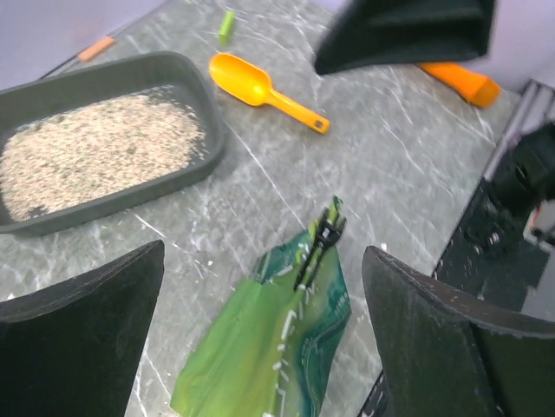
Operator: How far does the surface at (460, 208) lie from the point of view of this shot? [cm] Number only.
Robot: 51.5
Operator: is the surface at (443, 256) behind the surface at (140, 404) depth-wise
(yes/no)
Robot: yes
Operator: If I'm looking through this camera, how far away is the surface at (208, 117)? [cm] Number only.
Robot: 55.7
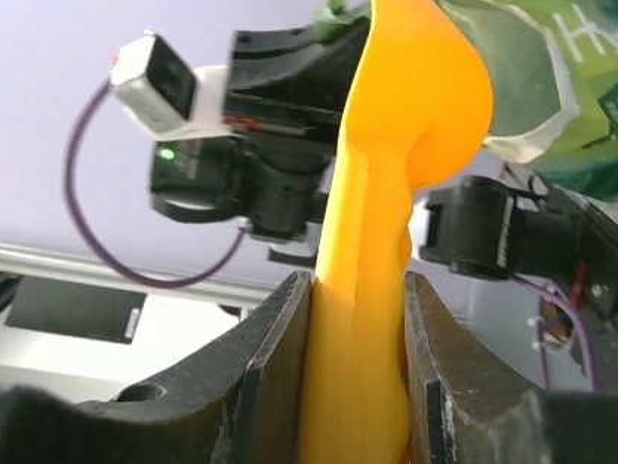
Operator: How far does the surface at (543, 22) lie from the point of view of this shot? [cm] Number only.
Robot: 25.7
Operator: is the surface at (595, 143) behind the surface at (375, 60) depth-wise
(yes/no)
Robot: yes
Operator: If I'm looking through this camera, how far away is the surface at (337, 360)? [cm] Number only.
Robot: 11.8
